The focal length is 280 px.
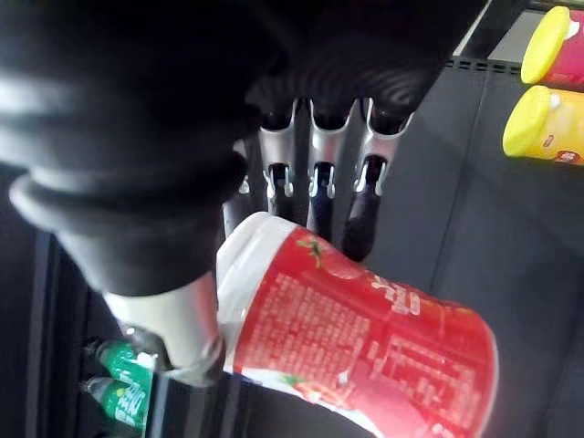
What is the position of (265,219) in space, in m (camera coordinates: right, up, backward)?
(-0.008, 0.004, -0.112)

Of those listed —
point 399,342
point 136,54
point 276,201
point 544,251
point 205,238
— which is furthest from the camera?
point 544,251

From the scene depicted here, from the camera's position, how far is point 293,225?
0.112m

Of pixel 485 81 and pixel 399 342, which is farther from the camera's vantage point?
pixel 485 81

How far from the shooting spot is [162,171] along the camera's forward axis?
47 mm

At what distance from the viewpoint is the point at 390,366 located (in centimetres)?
9.1

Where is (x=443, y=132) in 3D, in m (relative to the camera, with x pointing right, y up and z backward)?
(0.259, 0.156, -0.450)

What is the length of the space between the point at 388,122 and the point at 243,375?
0.110m

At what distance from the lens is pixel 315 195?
15.5cm

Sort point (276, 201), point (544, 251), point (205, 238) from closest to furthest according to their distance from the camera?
point (205, 238)
point (276, 201)
point (544, 251)

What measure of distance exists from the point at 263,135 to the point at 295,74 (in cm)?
7.0

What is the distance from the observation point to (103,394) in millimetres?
469

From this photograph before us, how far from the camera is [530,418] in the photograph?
1.381 ft

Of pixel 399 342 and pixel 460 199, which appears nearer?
pixel 399 342

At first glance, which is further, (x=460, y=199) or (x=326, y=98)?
(x=460, y=199)

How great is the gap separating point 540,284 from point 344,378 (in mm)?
493

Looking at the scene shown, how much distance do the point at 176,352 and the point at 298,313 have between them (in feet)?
0.132

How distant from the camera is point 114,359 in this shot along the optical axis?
0.482m

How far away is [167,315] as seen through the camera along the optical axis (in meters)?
0.068

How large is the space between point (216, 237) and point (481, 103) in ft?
1.748

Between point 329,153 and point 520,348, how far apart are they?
0.497m

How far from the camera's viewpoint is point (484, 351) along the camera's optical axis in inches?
3.66

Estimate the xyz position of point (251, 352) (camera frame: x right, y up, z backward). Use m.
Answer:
(-0.011, -0.042, -0.094)
